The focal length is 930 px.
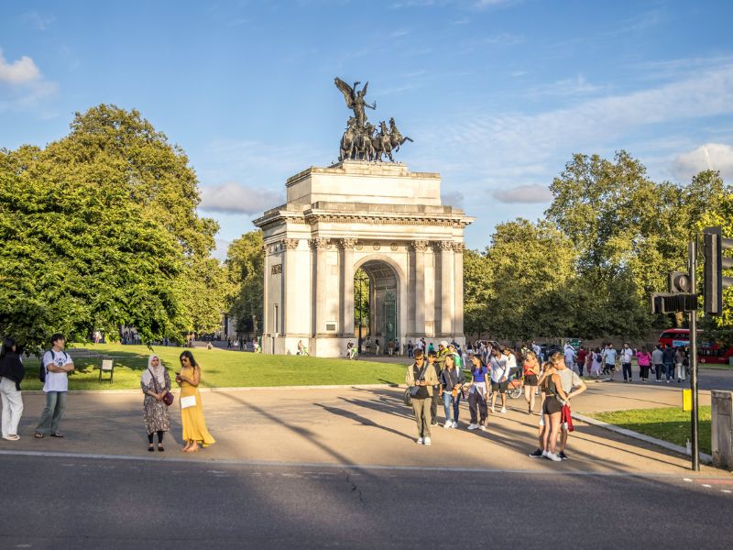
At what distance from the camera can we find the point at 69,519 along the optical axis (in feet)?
37.2

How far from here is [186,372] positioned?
1803 cm

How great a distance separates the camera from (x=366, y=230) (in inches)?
2564

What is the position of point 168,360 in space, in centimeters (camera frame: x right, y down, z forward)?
(-1027, 444, 4841)

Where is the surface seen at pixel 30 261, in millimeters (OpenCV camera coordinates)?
(-12340, -488, 34344)

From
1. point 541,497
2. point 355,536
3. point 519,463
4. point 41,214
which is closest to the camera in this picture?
point 355,536

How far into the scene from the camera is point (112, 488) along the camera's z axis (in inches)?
540

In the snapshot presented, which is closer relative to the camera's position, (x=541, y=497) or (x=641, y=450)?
(x=541, y=497)

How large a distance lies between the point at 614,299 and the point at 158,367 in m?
66.1

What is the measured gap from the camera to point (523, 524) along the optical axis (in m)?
11.5

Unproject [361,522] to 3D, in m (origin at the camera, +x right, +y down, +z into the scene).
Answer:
(-0.06, 3.05, 11.50)

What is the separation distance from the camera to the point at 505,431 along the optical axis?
2248 cm

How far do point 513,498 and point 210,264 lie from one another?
200ft

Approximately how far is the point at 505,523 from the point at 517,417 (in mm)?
14715

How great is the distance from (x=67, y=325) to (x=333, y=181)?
35781 millimetres

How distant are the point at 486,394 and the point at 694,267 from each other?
26.8 ft

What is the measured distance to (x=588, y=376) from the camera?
51188 mm

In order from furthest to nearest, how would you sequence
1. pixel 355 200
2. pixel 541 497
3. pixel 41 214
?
pixel 355 200, pixel 41 214, pixel 541 497

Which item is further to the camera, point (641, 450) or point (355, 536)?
point (641, 450)

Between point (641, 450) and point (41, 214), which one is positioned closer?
point (641, 450)

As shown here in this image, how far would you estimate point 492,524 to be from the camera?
11.5 m

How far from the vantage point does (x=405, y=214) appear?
65188 millimetres

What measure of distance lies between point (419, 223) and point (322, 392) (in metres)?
32.9
